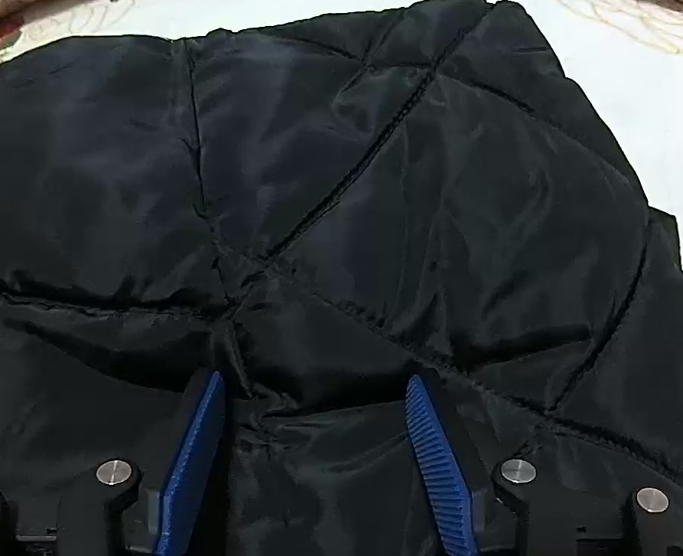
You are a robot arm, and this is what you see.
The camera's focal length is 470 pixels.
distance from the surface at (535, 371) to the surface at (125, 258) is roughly 115 mm
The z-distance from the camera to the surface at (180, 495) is 72 mm.
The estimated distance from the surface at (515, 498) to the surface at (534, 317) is 59 mm.
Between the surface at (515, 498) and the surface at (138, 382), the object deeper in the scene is the surface at (138, 382).
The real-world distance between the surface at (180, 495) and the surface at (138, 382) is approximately 53 mm.
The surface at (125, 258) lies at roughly 122 mm from the camera.
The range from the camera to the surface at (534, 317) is 116 mm.
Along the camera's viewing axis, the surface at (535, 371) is 113 mm out.
